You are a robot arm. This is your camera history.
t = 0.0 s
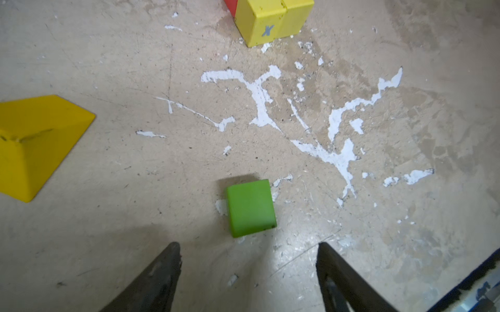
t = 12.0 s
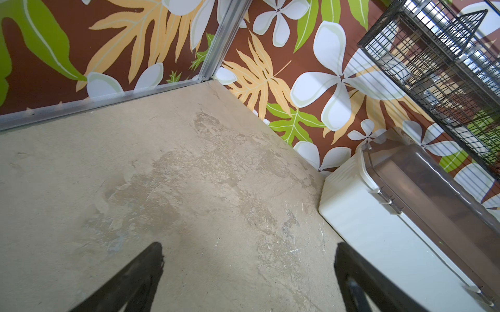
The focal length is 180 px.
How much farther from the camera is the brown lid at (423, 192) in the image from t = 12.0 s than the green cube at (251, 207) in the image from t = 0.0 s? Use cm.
18.8 cm
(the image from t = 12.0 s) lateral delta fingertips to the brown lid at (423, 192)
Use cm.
Right 30.2 cm
